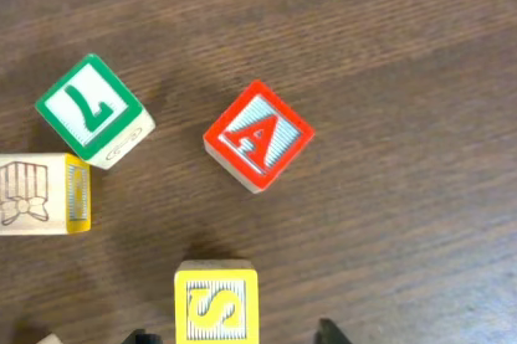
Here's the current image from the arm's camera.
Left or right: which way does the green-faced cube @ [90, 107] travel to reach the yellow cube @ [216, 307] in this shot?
Right
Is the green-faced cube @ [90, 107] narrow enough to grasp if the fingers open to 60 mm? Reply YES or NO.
YES
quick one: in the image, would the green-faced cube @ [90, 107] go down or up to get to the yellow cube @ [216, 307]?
Down
